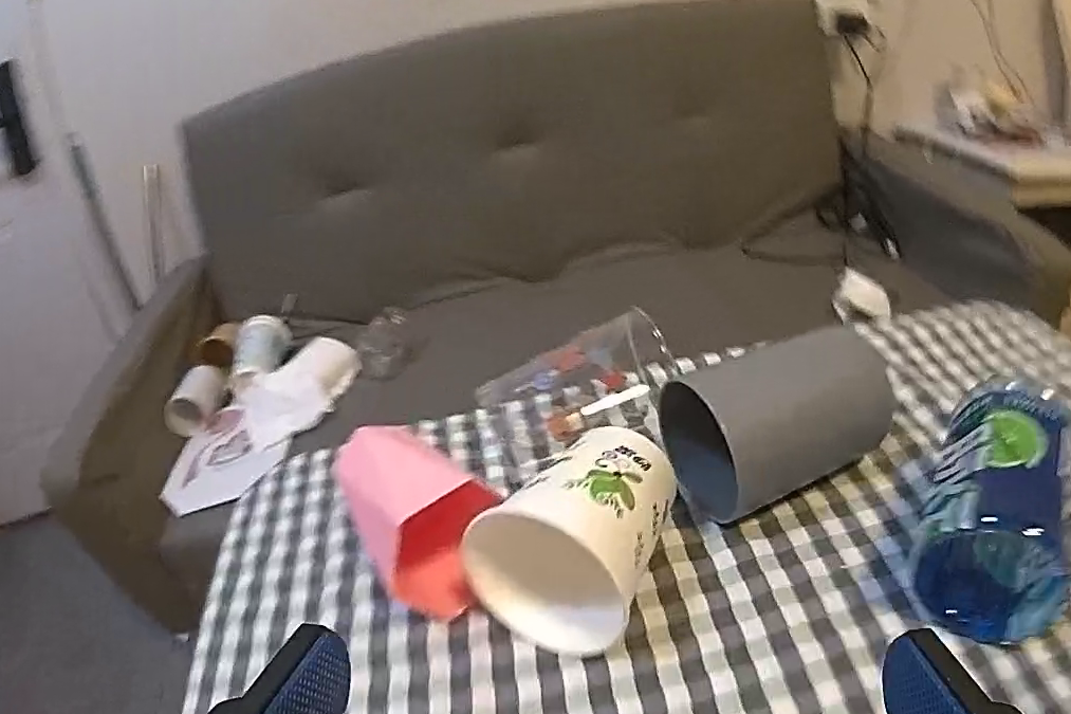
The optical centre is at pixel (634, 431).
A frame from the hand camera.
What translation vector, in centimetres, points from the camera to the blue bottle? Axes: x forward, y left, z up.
(20.9, -14.0, -4.7)
